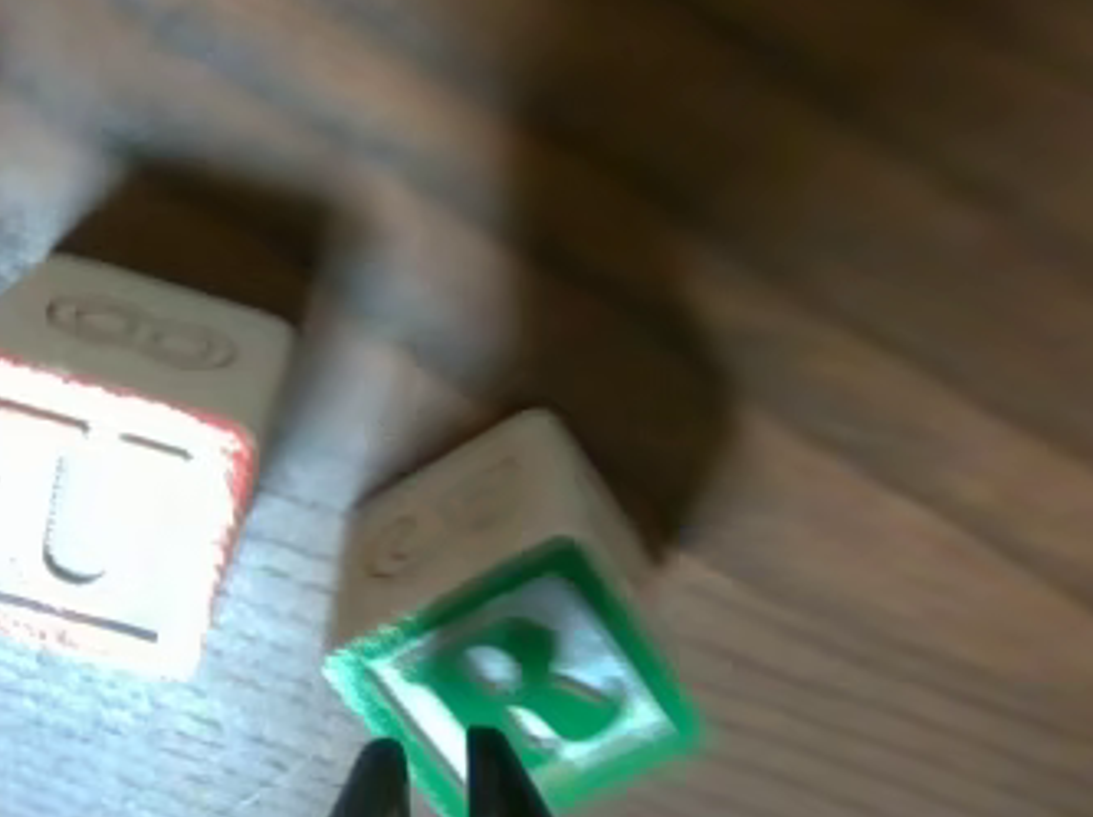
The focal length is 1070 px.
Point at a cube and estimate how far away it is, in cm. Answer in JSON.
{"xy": [493, 641], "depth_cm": 10.8}
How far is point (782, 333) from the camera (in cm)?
12.3
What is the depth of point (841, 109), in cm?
11.2
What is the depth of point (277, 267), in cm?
12.1
